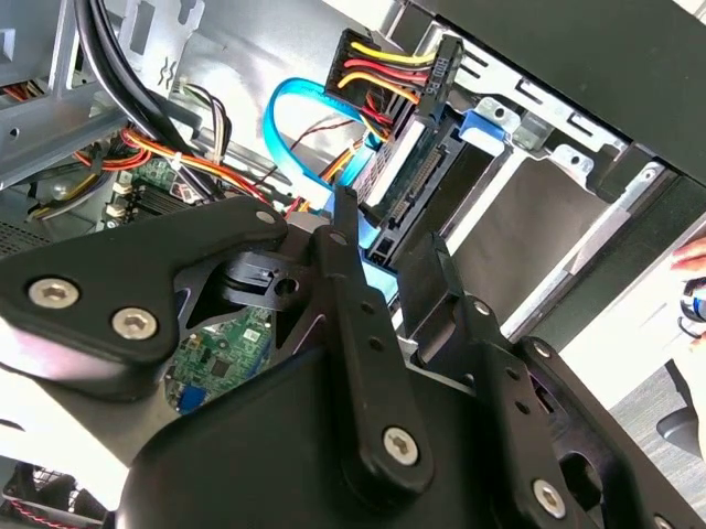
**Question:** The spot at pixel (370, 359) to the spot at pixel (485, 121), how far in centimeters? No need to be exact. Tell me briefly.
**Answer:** Around 12 cm, point to point.

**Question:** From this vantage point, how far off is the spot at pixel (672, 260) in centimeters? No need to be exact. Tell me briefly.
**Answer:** About 36 cm from the camera.

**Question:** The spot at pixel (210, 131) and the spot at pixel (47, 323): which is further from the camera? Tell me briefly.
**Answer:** The spot at pixel (210, 131) lies farther out.

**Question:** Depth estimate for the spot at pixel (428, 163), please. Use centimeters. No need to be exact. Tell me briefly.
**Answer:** Estimated at 17 cm.

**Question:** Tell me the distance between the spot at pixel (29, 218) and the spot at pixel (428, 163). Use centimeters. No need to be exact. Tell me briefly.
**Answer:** The distance is about 31 cm.

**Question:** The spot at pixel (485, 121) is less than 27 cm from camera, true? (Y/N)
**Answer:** Y

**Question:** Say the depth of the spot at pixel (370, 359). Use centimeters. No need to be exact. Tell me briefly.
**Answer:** Around 8 cm.

